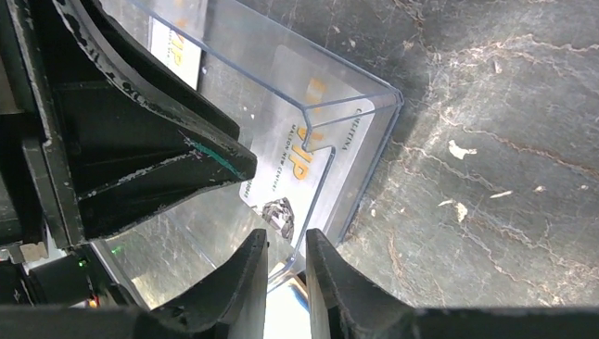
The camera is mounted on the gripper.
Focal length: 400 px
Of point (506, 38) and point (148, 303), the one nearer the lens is point (506, 38).
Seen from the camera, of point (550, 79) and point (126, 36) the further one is point (126, 36).
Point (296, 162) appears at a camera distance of 19.8 centimeters.
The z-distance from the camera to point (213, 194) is 28.2 centimeters.
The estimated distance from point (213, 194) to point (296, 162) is 10.5 centimeters.
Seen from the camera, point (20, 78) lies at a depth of 10.7 centimeters.
